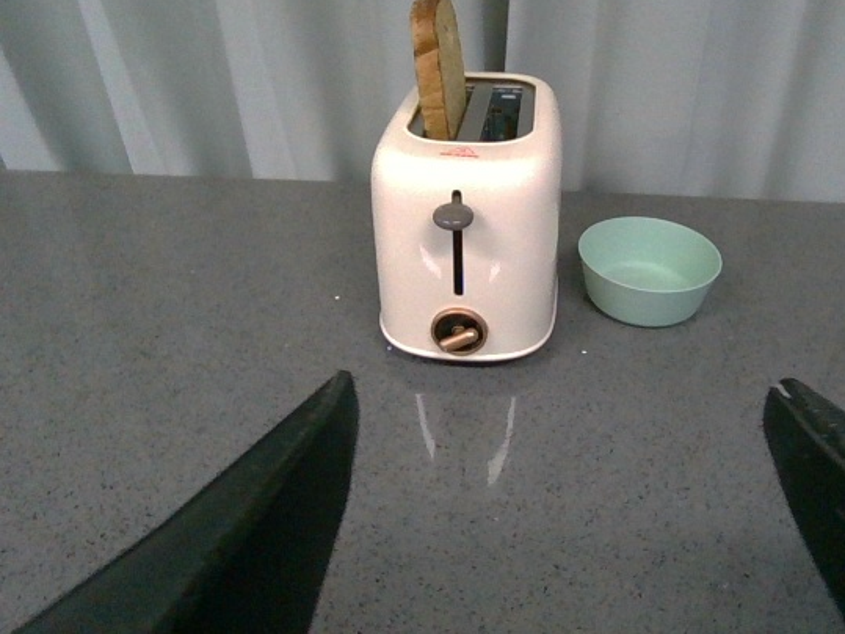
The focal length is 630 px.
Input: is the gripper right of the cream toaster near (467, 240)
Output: yep
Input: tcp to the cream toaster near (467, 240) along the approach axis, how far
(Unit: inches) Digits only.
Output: 10.8
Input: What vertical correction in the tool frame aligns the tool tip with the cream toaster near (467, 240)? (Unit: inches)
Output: 4.5 down
